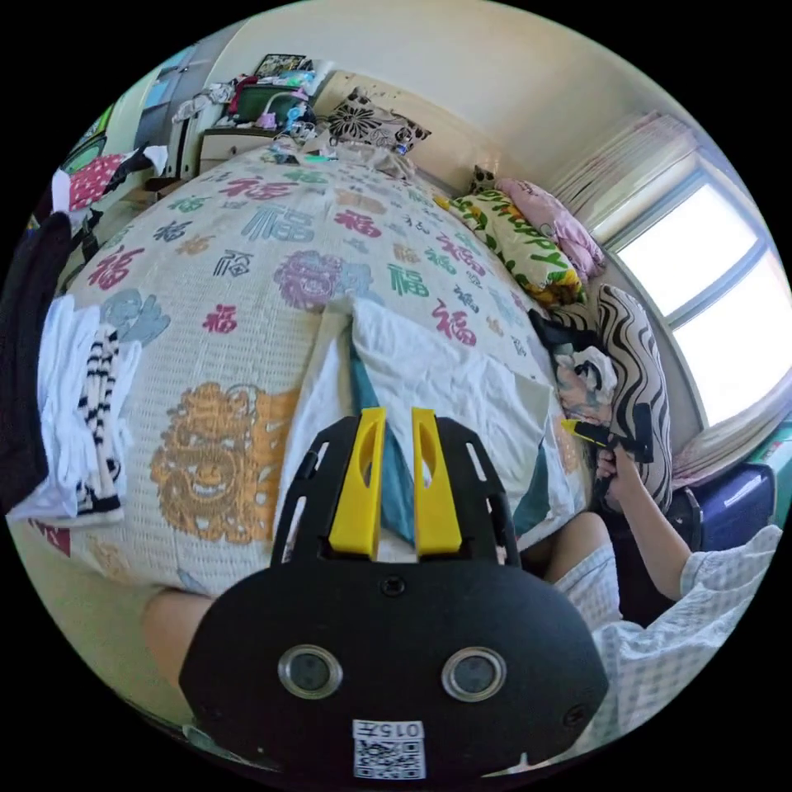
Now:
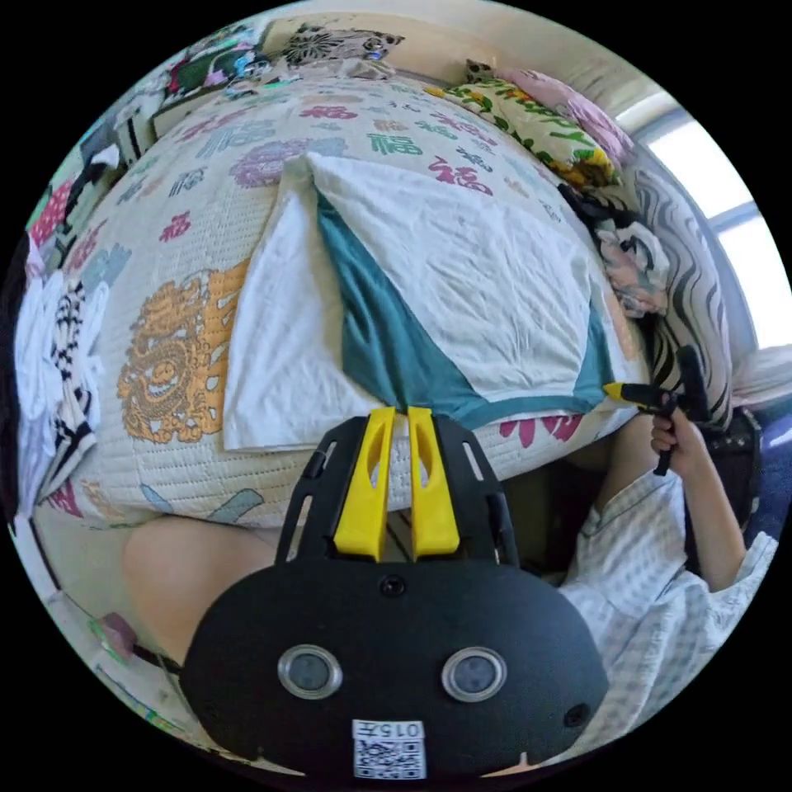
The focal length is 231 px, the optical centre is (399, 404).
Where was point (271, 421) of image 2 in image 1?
hidden
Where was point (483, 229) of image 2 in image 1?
[465, 390]
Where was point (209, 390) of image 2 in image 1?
[258, 504]
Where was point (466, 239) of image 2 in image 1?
[451, 399]
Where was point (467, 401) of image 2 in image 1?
hidden
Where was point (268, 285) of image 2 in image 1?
[312, 426]
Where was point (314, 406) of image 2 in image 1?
hidden
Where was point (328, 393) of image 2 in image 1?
hidden
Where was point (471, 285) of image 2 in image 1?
hidden
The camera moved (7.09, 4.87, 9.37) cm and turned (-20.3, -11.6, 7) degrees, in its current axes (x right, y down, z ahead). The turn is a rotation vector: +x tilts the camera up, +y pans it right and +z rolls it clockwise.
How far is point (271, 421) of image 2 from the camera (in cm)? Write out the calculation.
Same point in image 1: hidden, so can't triangulate
Depth ≈ 16.8 cm
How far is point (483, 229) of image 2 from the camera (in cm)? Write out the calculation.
Same point in image 1: (465, 390)
Lens distortion: too large to triangulate
Depth ≈ 24.5 cm
